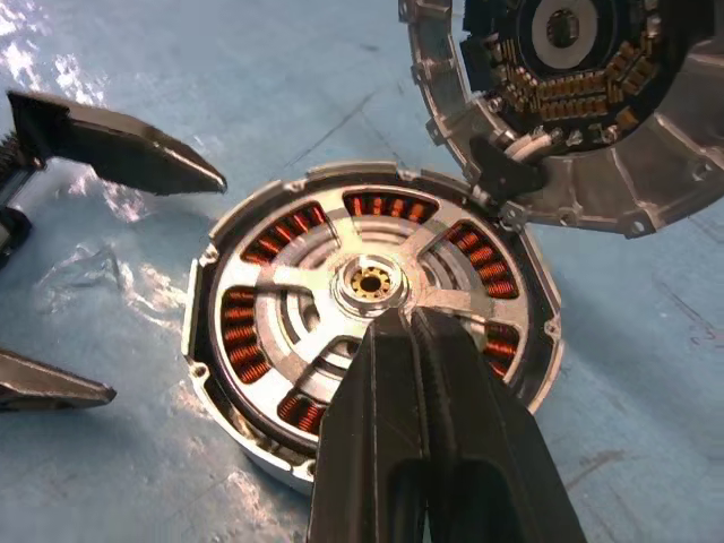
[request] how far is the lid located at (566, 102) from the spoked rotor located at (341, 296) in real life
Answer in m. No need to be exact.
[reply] Looks like 0.07 m.
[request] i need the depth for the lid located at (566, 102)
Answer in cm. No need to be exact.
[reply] The camera is 10 cm from the lid located at (566, 102).
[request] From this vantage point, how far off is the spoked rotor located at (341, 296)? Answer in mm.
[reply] I'd say 116 mm.
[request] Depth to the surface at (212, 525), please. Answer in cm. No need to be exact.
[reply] It's about 11 cm away.
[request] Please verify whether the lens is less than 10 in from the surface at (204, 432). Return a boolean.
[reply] true
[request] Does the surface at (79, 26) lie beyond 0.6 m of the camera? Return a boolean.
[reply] false
